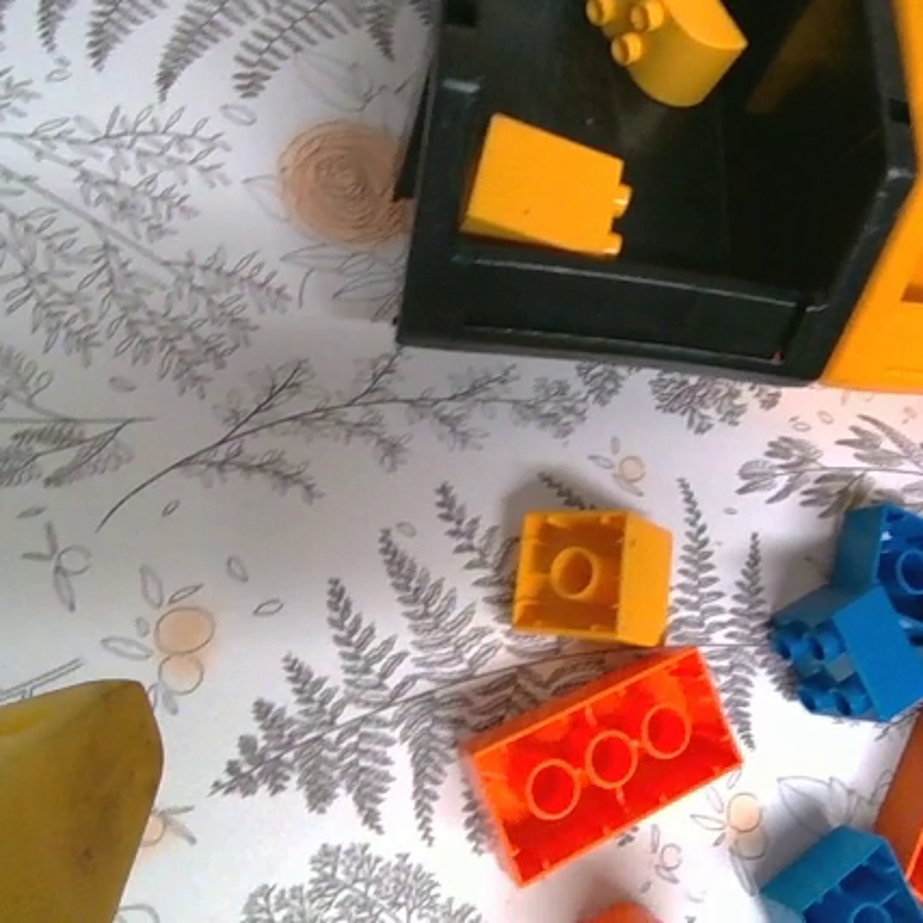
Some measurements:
Query: If this photo were rotated 180 degrees, would the black bin at (755, 225) end up left of centre?
a: no
b: yes
Result: b
Query: For someone being photographed and looking back at this camera, is the black bin at (755, 225) on their left or right?
a: left
b: right
Result: a
